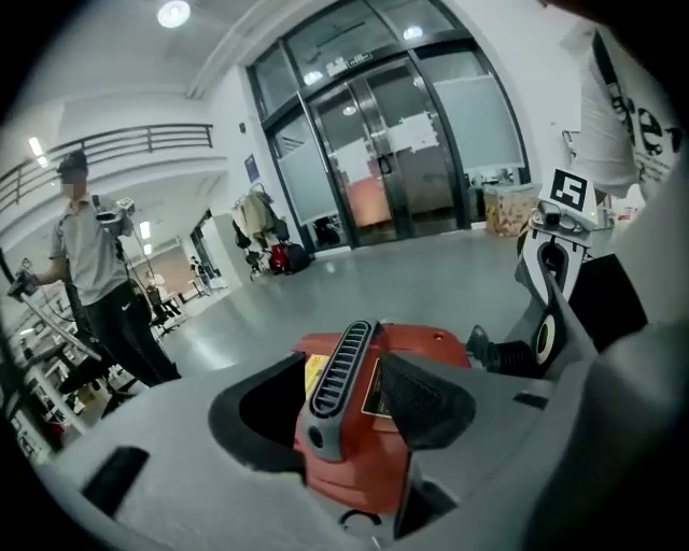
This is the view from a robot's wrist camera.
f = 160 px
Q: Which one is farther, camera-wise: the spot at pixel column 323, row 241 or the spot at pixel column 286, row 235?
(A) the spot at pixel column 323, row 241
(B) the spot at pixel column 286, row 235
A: (A) the spot at pixel column 323, row 241
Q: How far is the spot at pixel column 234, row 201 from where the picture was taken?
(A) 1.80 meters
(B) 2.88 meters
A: (B) 2.88 meters
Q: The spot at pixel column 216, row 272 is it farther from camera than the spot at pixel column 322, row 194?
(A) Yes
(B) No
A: (A) Yes
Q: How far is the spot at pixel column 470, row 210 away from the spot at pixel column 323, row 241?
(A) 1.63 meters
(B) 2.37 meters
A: (B) 2.37 meters
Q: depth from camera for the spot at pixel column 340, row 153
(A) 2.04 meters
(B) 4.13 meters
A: (A) 2.04 meters
